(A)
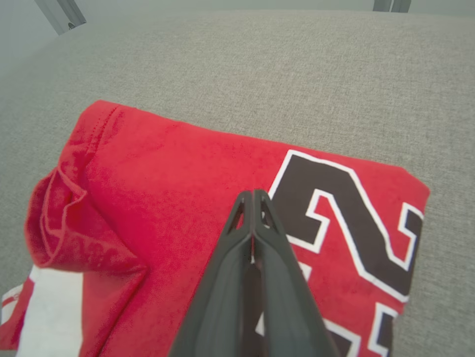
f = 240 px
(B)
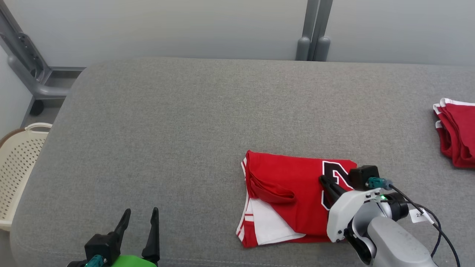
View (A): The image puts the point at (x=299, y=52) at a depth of 24.5 centimeters.
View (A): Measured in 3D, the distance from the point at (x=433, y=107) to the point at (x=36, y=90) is 43.4 centimeters.
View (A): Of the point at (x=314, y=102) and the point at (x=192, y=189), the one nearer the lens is the point at (x=192, y=189).
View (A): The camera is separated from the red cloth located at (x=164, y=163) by 14.5 centimeters.
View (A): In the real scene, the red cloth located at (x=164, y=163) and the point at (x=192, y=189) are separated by 2.7 centimeters, point to point.
